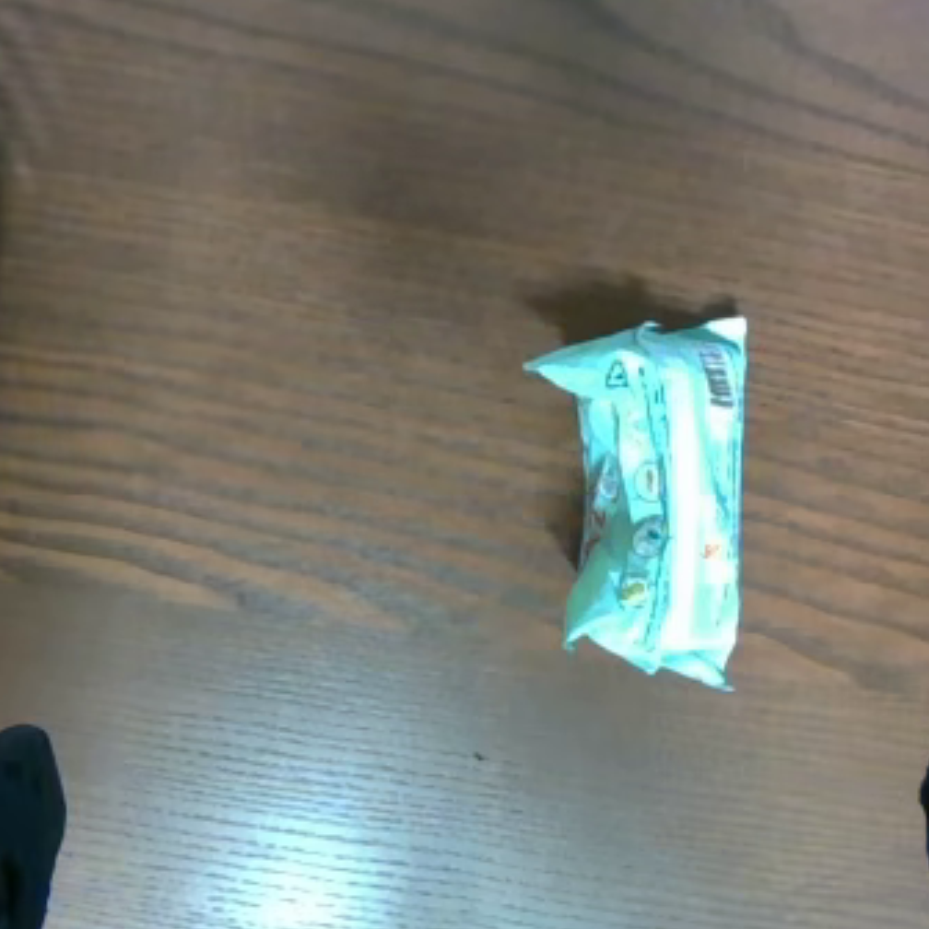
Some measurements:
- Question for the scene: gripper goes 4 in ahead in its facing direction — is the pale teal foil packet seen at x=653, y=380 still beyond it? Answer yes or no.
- yes
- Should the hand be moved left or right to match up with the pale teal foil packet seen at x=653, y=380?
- right
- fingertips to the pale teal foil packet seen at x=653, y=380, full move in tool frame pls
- right by 2.1 in; down by 1.1 in; forward by 7.7 in
